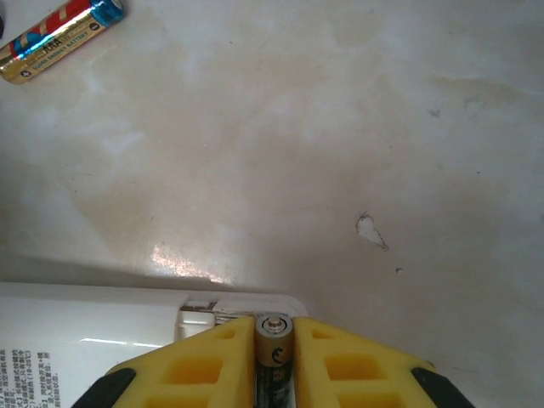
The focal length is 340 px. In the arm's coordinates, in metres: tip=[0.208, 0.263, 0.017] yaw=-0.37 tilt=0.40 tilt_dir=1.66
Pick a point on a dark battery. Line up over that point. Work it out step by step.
Dark battery: at (274, 352)
Going straight down, the gripper lands at: (274, 333)
Gap right in the image ~ 0.002 m
Gap up in the image ~ 0.000 m
Image right, in the arm's axes = (cos(yaw), sin(yaw)) = (cos(-0.37), sin(-0.37)) = (0.932, -0.362)
Image up, in the arm's axes = (-sin(yaw), cos(yaw)) = (0.362, 0.932)
Move = gap right * image right + gap up * image up = 0.002 * (0.932, -0.362) + 0.000 * (0.362, 0.932) = (0.002, -0.001) m
New position = tip + move = (0.208, 0.263) + (0.002, -0.001) = (0.210, 0.262) m
Distance to move = sqrt(0.002**2 + (-0.001)**2) = 0.002 m
Lined up to begin with (within 0.02 m)? 0.002 < 0.02, so yes
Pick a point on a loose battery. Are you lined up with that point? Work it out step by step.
Loose battery: at (59, 38)
Going straight down, the gripper lands at: (274, 333)
Gap right in the image ~ -0.062 m
Gap up in the image ~ 0.084 m
Image right, in the arm's axes = (cos(yaw), sin(yaw)) = (cos(-0.37), sin(-0.37)) = (0.932, -0.362)
Image up, in the arm's axes = (-sin(yaw), cos(yaw)) = (0.362, 0.932)
Move = gap right * image right + gap up * image up = -0.062 * (0.932, -0.362) + 0.084 * (0.362, 0.932) = (-0.027, 0.101) m
New position = tip + move = (0.208, 0.263) + (-0.027, 0.101) = (0.181, 0.364) m
Distance to move = sqrt((-0.027)**2 + 0.101**2) = 0.105 m
Lined up (within 0.02 m)? 0.105 >= 0.02, so no
